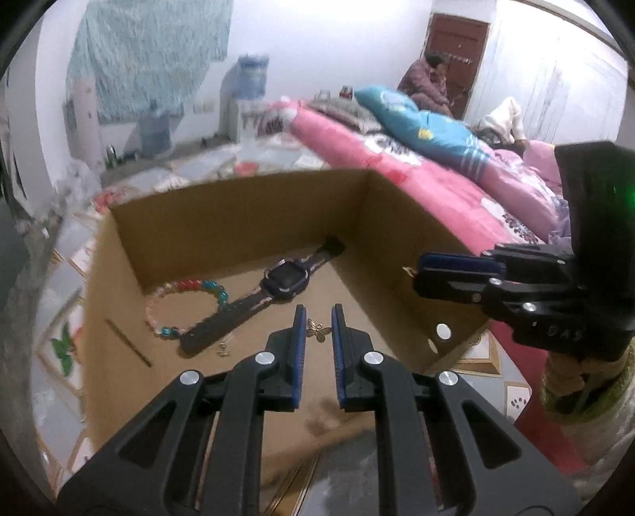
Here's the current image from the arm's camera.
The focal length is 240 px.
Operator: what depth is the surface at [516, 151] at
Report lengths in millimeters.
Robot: 923 millimeters
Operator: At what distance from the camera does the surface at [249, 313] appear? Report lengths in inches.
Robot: 9.1 inches
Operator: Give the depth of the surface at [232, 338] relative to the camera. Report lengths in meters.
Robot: 0.211 meters
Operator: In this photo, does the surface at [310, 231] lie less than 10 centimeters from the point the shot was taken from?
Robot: no
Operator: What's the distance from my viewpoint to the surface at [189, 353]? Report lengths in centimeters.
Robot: 18.9 centimeters
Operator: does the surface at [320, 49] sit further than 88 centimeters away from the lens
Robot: yes
